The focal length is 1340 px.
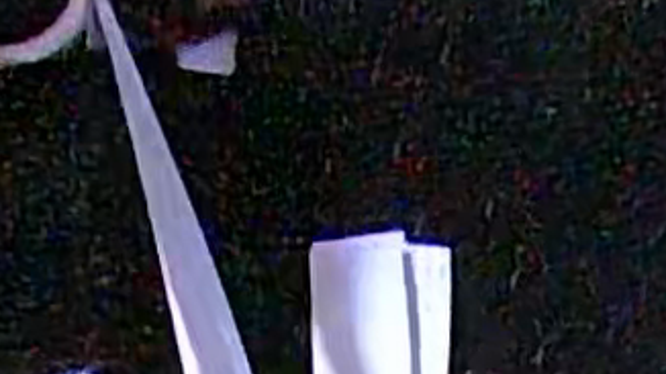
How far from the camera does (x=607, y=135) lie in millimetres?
905

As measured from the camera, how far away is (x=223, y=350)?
66.7cm

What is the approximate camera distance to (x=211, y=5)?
2.484 feet

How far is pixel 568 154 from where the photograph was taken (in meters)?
0.912

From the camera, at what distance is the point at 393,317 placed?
0.730 m

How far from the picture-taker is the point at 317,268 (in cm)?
72.9

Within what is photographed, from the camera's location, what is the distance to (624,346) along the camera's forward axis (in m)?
0.934

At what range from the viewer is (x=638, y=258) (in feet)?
3.099

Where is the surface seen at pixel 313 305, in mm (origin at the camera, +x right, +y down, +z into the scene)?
(-11, 64, 725)

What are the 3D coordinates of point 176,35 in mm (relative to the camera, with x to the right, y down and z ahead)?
(-87, -84, 751)

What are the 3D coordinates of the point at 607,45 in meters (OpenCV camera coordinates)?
(0.181, -0.093, 0.892)

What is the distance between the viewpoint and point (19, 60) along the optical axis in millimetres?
708

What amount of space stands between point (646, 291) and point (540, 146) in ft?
0.469
